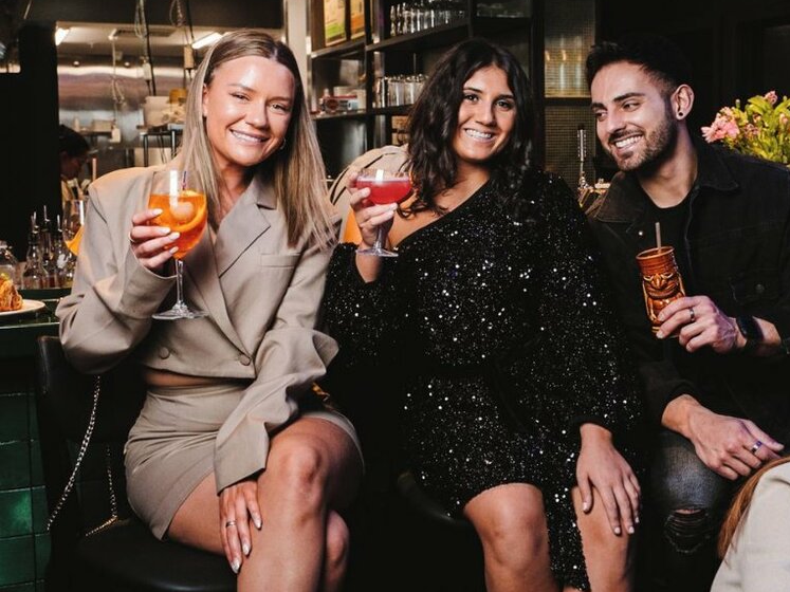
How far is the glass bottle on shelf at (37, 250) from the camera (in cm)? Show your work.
Endpoints: (35, 212), (35, 289)
True size ≈ 26.4 cm
Apparent size = 289 - 212 = 77 px
Focal length ≈ 1080 px
Depth = focal length * true size / apparent size = 1080 * 26.4 / 77 = 370.3 cm
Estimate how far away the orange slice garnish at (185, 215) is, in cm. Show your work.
Endpoints: (188, 191), (188, 232)
True size ≈ 7.8 cm
Apparent size = 232 - 191 = 41 px
Depth = focal length * true size / apparent size = 1080 * 7.8 / 41 = 205.5 cm
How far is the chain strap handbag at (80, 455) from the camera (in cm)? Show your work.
Endpoints: (101, 377), (49, 531)
True size ≈ 33.5 cm
Apparent size = sqrt((101 - 49)^2 + (531 - 377)^2) = 163 px
Depth = focal length * true size / apparent size = 1080 * 33.5 / 163 = 222.0 cm
